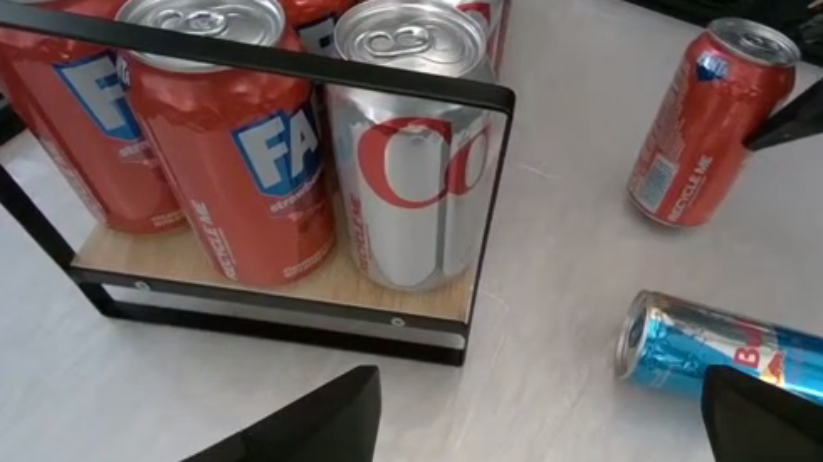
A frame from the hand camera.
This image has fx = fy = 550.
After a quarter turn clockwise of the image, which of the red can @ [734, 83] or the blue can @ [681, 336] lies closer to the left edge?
the blue can
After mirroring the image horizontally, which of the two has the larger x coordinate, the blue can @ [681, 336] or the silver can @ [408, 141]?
the silver can
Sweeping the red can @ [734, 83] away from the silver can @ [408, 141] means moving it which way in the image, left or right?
right
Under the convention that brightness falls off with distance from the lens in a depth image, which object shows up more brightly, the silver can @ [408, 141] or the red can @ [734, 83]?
the silver can
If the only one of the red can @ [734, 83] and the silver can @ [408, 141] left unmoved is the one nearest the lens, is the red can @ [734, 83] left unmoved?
no
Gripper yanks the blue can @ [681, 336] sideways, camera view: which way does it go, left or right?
left
